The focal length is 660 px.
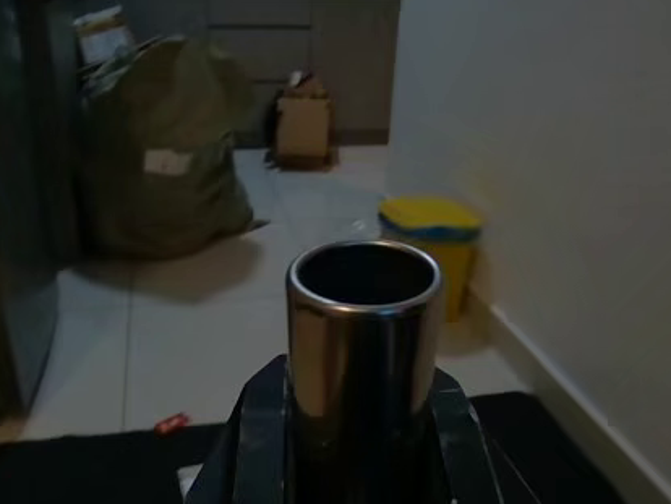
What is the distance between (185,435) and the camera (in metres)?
1.05

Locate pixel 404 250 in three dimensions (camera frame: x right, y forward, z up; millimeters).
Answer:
(8, 80, 0)

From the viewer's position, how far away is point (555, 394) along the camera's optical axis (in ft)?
3.80

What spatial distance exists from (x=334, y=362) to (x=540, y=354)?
121.2 cm

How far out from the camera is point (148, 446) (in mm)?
1023

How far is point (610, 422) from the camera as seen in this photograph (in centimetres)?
103.1

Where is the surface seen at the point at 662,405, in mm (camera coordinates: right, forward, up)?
(455, 925, -216)

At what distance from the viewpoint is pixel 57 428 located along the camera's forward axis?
3.450 feet

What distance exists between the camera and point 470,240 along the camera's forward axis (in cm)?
137.2

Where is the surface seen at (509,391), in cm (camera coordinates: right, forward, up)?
(32.4, 122.8, -26.2)

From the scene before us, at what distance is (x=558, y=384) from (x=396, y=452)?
1159 millimetres

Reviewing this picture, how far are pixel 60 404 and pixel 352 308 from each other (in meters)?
1.18

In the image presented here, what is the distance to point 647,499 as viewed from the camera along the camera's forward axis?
940 mm

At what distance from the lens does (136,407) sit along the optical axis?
1114 millimetres

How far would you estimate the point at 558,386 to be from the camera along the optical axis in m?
1.15

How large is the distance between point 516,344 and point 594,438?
26.2 centimetres

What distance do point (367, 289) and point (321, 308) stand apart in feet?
0.04
